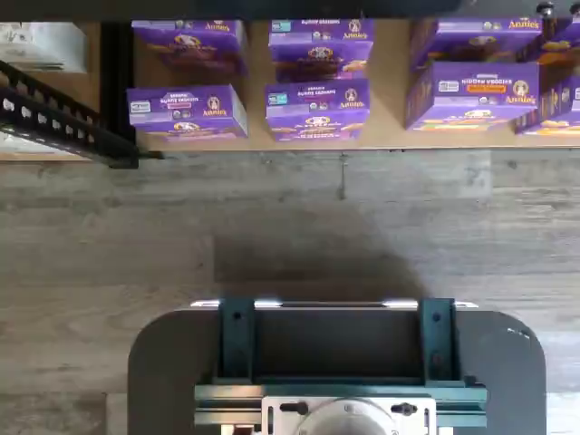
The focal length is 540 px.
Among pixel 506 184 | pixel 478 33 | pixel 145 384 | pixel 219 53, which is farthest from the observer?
pixel 506 184

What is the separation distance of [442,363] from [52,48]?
27.01 inches

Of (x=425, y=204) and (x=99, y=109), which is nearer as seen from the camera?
(x=99, y=109)

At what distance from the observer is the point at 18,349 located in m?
1.02

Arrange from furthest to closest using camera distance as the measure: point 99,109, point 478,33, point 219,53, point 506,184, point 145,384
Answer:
point 506,184 > point 99,109 > point 219,53 > point 478,33 > point 145,384

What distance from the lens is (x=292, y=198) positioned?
1.00 m

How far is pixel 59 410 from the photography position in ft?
3.34

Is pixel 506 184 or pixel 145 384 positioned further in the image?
pixel 506 184

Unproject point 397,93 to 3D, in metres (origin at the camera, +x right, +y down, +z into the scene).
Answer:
(0.168, -0.225, 0.922)

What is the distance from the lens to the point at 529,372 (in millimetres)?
667

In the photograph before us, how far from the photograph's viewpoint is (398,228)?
996mm

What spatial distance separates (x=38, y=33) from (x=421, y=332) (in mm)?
645

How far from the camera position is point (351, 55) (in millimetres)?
773

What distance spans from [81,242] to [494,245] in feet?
2.48

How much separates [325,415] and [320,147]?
1.616 ft

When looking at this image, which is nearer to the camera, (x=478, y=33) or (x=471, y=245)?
(x=478, y=33)

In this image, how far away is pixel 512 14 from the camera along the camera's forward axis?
33.3 centimetres

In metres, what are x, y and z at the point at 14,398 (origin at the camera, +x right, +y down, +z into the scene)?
(-0.525, 0.317, 1.020)

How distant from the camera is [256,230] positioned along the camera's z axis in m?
1.00

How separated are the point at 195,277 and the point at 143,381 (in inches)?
13.82

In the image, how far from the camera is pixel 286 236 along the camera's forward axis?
1.00 metres

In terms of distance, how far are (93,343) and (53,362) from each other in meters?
0.08

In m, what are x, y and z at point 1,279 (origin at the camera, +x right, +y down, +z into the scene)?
(-0.550, 0.097, 1.020)
